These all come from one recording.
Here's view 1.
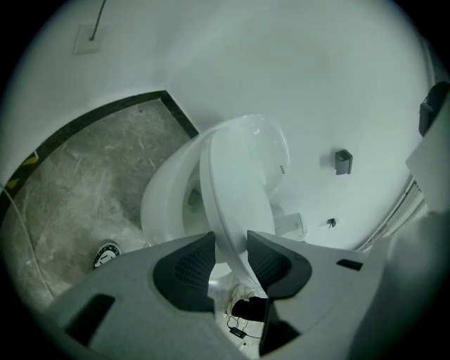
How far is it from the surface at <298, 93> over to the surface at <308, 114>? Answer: Approximately 142 mm.
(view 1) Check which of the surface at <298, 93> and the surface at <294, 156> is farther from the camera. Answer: The surface at <294, 156>.
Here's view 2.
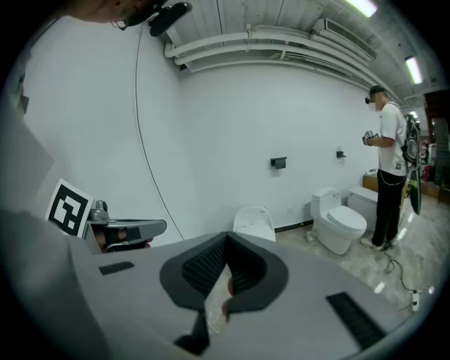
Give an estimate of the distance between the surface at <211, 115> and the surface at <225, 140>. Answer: Approximately 390 mm.
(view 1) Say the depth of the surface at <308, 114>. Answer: Approximately 512 mm.
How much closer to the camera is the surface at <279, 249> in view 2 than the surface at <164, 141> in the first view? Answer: 544 mm.
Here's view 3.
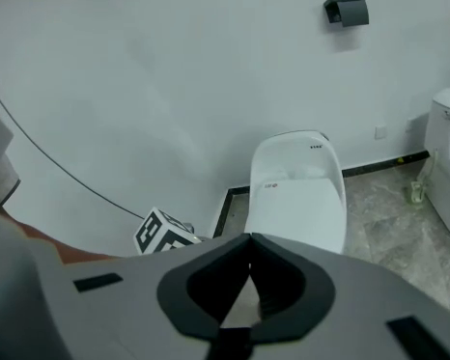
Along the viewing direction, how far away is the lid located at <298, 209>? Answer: Approximately 505 mm.
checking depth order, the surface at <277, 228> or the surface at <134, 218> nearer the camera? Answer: The surface at <277, 228>.
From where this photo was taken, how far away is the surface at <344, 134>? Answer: Approximately 670 mm.
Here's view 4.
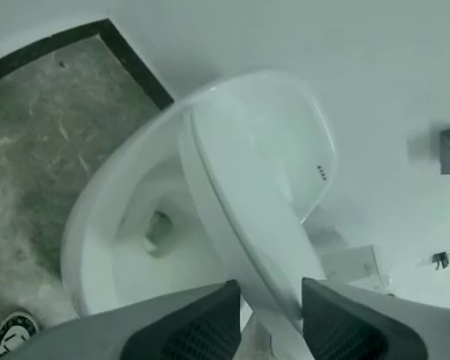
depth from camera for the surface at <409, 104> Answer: Approximately 519 mm.
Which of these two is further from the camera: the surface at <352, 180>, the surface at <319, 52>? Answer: The surface at <352, 180>.
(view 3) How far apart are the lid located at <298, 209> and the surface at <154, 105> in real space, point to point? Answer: Approximately 984 mm.
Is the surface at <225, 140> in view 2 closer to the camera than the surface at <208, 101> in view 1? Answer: No.
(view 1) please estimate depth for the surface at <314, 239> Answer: Approximately 1629 mm.
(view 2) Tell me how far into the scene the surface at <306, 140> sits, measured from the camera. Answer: Approximately 1181 mm.
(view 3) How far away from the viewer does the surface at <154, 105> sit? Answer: Approximately 831 mm.
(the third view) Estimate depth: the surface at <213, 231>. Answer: Approximately 1122 mm.
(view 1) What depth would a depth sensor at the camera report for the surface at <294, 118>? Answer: Approximately 558 mm.
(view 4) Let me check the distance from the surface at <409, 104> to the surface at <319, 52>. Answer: Approximately 374 mm.
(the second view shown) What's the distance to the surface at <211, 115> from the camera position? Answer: Approximately 1238 mm.
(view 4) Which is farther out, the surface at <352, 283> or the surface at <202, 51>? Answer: The surface at <352, 283>.
